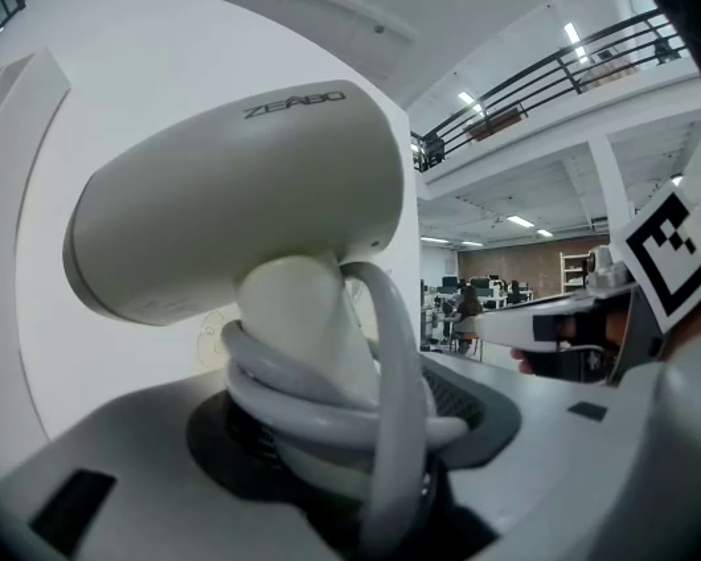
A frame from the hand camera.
Determine whether the surface at x=238, y=278 is located at a distance greater than 6 cm from the camera. (Y/N) -> Y
Tell me the distance between the camera and the surface at x=462, y=142. Use cm. Use a full sentence. -> The camera is separated from the surface at x=462, y=142 by 250 cm.
Which one is closer to the lens, the surface at x=515, y=99 or the surface at x=513, y=192, in this image? Use a full sentence. -> Of the surface at x=515, y=99 and the surface at x=513, y=192, the one in front from the camera's view is the surface at x=515, y=99.
Could you tell me how far apart the surface at x=462, y=142 and the surface at x=238, y=278 really are (cm)? Use a full sentence. -> The segment joining the surface at x=462, y=142 and the surface at x=238, y=278 has a length of 378 cm.
What's the 3D distance the surface at x=450, y=131 to the surface at x=515, y=99 (cm)? Use a full sentence. -> Between the surface at x=450, y=131 and the surface at x=515, y=99, the distance is 115 cm.
